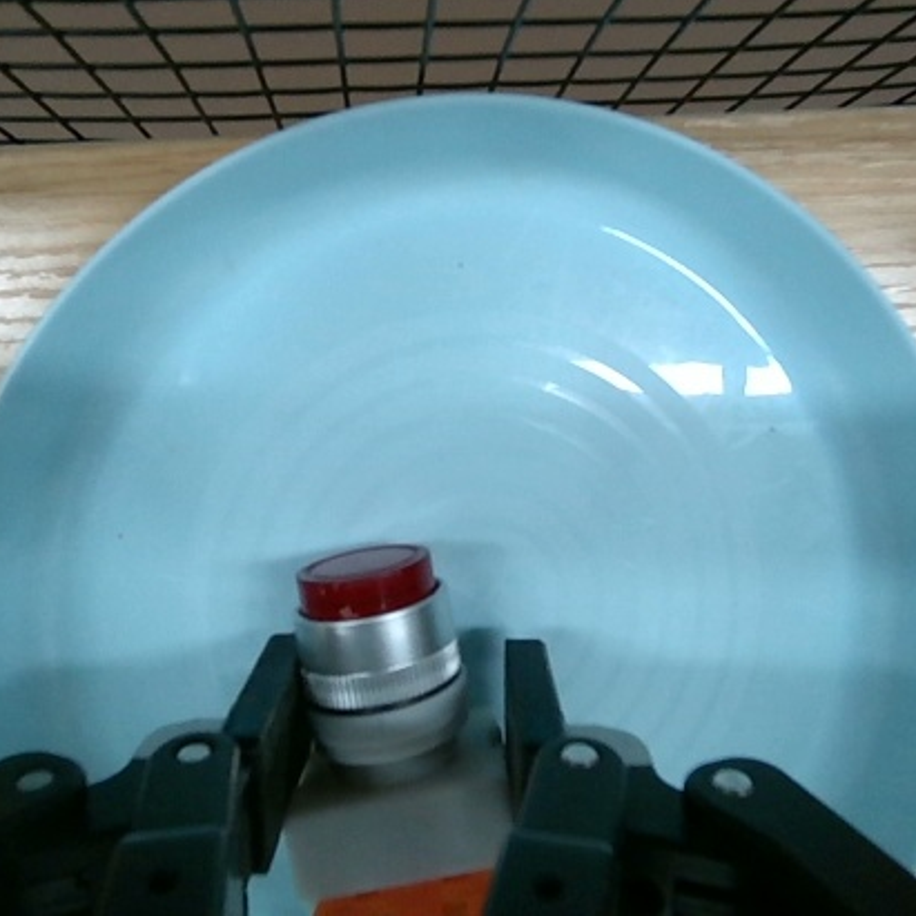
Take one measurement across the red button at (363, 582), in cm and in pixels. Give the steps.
True size ~ 2.3 cm
Endpoints: (299, 593), (433, 571)
Size in the image = sqrt((433 - 299)**2 + (593 - 571)**2) = 136 px
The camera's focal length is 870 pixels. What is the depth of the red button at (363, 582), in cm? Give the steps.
Depth = focal length * true size / size in the image = 870 * 2.3 / 136 = 14.7 cm
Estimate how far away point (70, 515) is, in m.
0.151
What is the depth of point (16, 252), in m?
0.158
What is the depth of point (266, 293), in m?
0.157
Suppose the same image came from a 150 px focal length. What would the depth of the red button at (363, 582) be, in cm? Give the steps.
Depth = focal length * true size / size in the image = 150 * 2.3 / 136 = 2.5 cm
